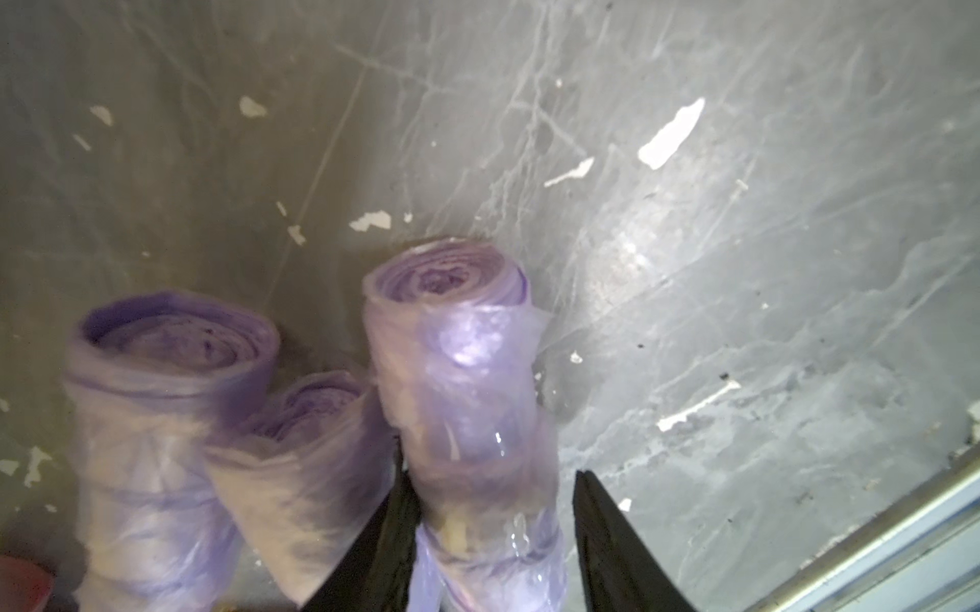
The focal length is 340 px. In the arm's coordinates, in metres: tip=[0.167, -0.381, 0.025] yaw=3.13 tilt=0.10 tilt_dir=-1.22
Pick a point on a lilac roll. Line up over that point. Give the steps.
Lilac roll: at (171, 358)
Spot straight below the gripper: (495, 440)
Error right in the image ≈ -0.074 m
Error up in the image ≈ 0.040 m
Image right, in the arm's axes = (cos(yaw), sin(yaw)) = (cos(3.13), sin(3.13)) = (-1.000, 0.012)
Image up, in the arm's axes = (-sin(yaw), cos(yaw)) = (-0.012, -1.000)
Move = error right * image right + error up * image up = -0.074 * (-1.000, 0.012) + 0.040 * (-0.012, -1.000) = (0.074, -0.041) m
Goal = tip + move = (0.167, -0.381) + (0.074, -0.041) = (0.241, -0.422) m
Length of the move = sqrt(0.074^2 + (-0.041)^2) = 0.085 m
Lined up before moving (within 0.02 m)? 0.085 >= 0.02, so no
